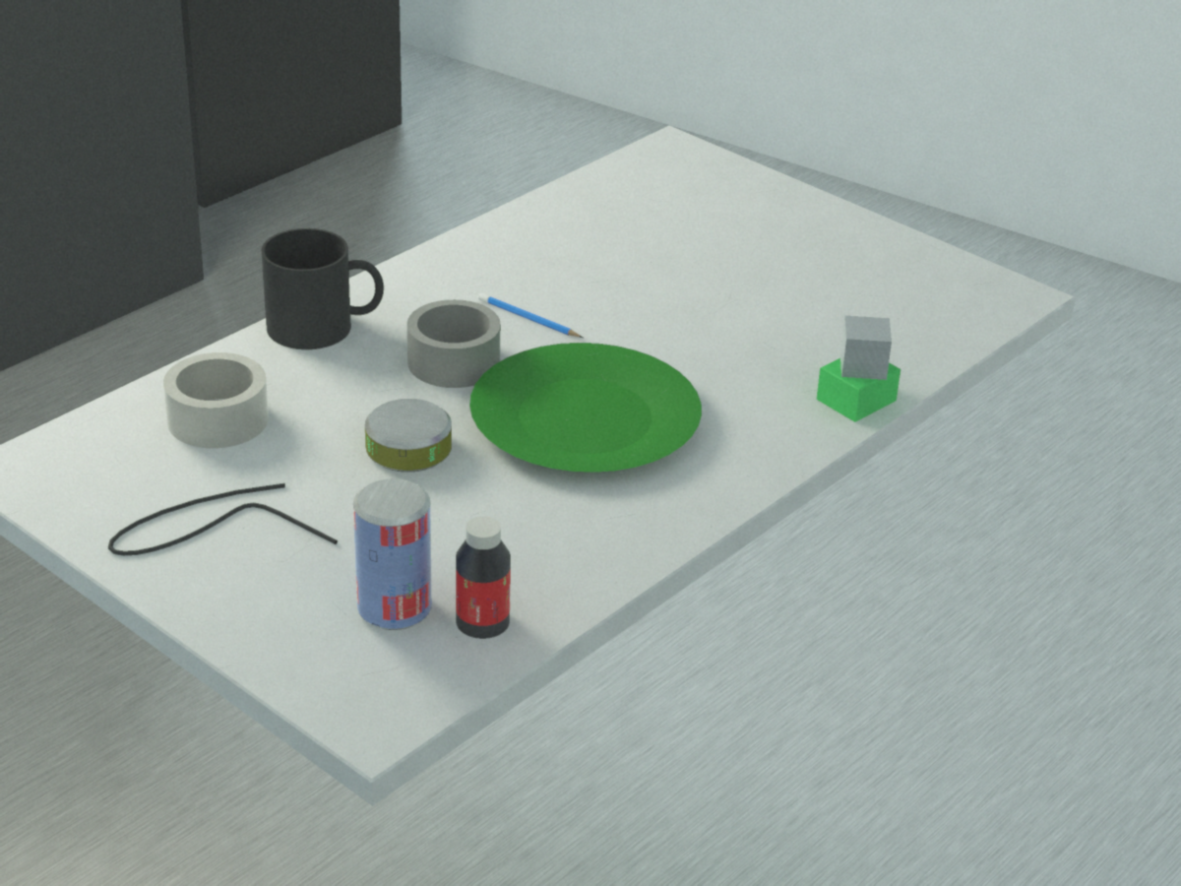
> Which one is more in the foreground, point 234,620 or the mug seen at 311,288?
point 234,620
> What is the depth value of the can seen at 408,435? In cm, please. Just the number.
199
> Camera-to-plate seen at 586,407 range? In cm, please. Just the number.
210
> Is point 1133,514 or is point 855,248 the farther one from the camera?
point 1133,514
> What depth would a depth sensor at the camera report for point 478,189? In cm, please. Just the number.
447
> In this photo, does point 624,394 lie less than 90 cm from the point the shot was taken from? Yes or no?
No
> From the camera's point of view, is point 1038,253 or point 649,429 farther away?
point 1038,253
